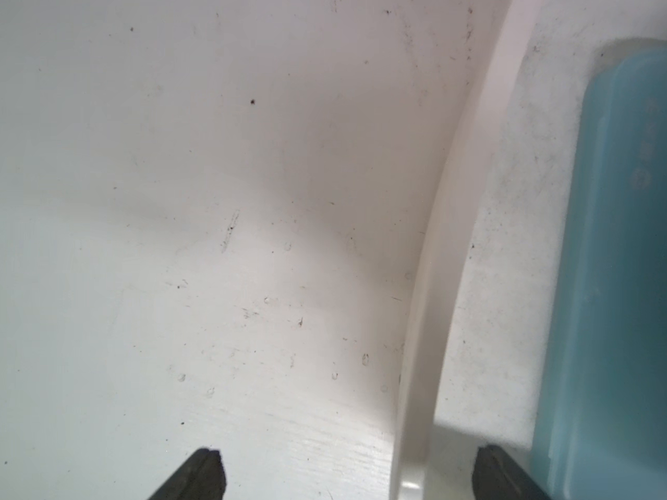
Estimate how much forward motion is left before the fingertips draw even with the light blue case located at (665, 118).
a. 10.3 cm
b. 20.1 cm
a
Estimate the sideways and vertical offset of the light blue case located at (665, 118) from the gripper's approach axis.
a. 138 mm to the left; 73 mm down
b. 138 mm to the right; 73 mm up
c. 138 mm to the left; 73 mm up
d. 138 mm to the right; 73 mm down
b
